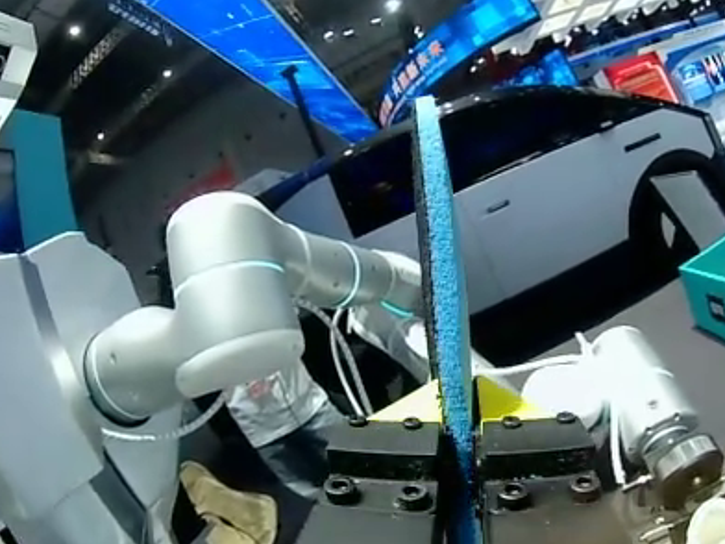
> For this image, determine the depth of the surface at (213, 498). Report lengths in metres. Answer in JSON.
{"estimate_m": 1.6}
> Compute the depth of the surface at (424, 8) in camera coordinates. Report lengths in metres. Answer in JSON.
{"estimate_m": 5.7}
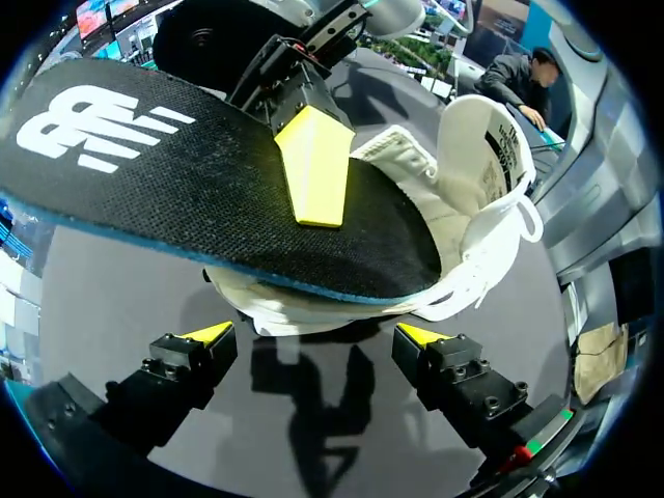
> For this image, determine the depth of the surface at (400, 340). Report lengths in metres. Answer in JSON.
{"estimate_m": 0.1}
> Compute the depth of the surface at (498, 288) in camera coordinates. Report lengths in metres. Answer in JSON.
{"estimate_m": 0.2}
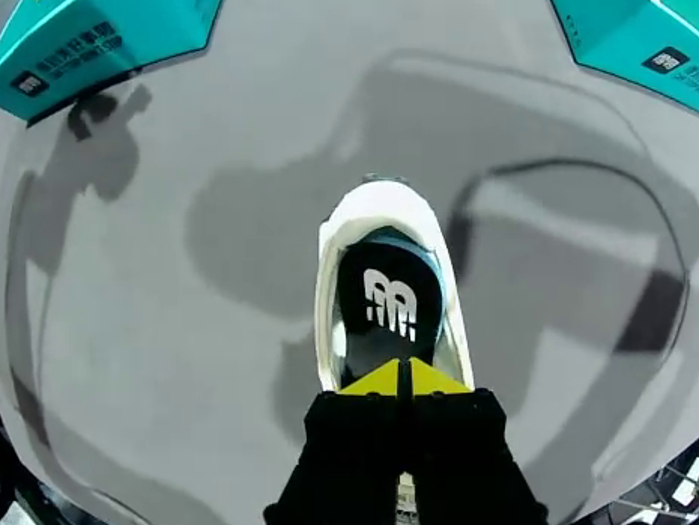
> For this image, determine the depth of the surface at (591, 44). Report lengths in metres. Answer in JSON.
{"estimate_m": 0.2}
